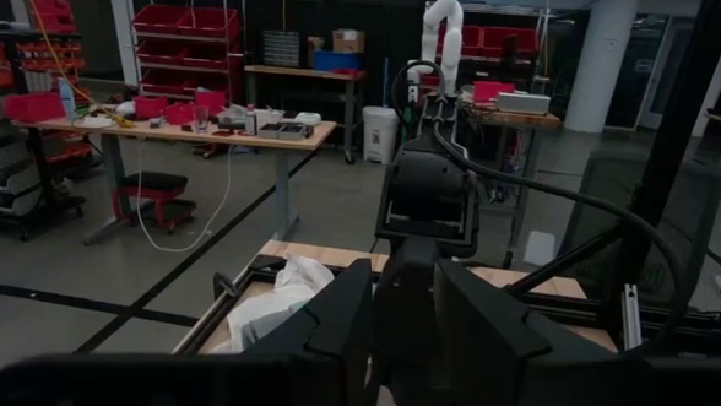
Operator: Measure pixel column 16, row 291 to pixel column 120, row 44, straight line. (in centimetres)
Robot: approximately 447.9 centimetres
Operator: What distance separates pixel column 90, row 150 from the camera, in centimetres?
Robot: approximately 380.6 centimetres
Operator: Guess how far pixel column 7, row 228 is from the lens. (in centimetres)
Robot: approximately 289.6 centimetres
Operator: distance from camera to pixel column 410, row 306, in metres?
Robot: approximately 0.280 metres
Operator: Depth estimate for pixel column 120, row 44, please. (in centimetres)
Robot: approximately 556.1 centimetres
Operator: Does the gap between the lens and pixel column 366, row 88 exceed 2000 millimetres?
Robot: yes
